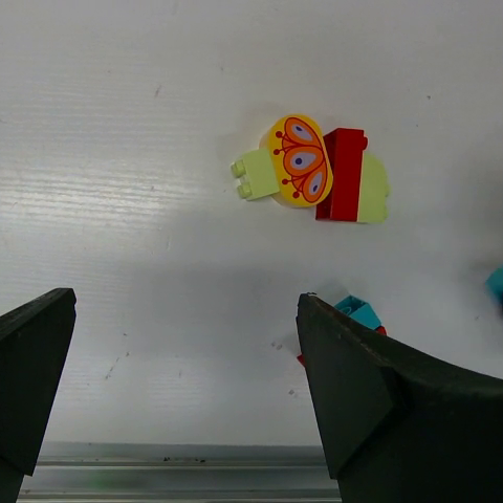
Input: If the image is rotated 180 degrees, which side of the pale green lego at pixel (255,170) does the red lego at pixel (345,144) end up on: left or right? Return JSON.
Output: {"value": "left"}
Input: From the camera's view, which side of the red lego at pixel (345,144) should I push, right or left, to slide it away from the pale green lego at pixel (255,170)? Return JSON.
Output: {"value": "left"}
